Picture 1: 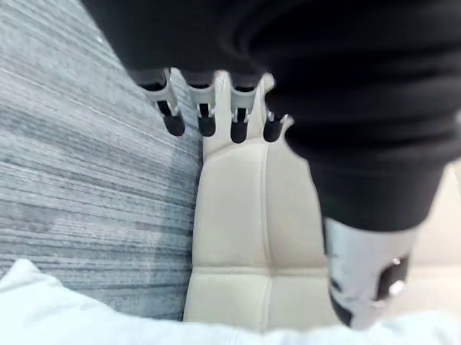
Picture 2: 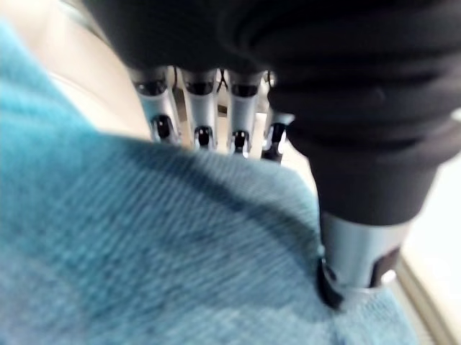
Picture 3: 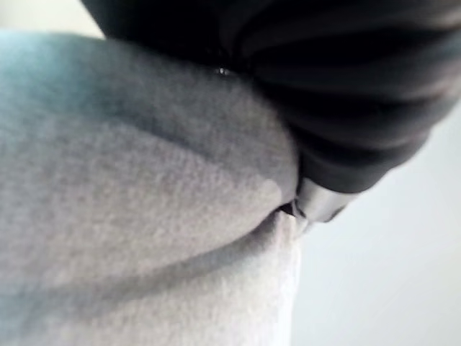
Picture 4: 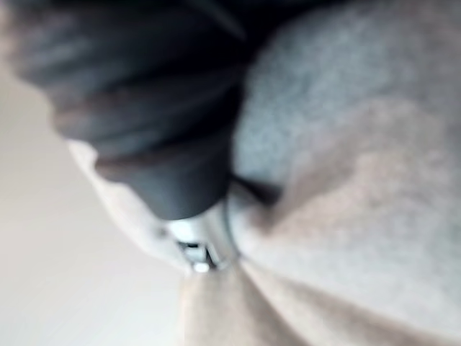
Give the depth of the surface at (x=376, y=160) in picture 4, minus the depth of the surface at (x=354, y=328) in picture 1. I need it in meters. -0.020
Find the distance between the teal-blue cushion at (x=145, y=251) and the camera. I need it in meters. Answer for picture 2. 0.083
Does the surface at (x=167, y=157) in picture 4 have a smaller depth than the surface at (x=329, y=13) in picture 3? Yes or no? No
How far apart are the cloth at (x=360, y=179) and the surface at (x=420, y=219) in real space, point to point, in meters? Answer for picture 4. 0.019
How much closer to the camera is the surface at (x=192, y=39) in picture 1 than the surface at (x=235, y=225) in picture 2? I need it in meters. 0.032
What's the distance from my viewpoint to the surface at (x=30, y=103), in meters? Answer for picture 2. 0.101
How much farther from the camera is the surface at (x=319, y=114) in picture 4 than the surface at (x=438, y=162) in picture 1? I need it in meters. 0.021
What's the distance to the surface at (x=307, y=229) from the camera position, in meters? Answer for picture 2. 0.101
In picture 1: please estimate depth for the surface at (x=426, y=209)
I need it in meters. 0.058
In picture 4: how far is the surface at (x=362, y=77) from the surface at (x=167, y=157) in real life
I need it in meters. 0.063
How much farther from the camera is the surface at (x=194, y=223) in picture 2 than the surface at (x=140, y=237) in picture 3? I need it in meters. 0.029
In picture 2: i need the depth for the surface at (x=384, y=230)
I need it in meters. 0.065
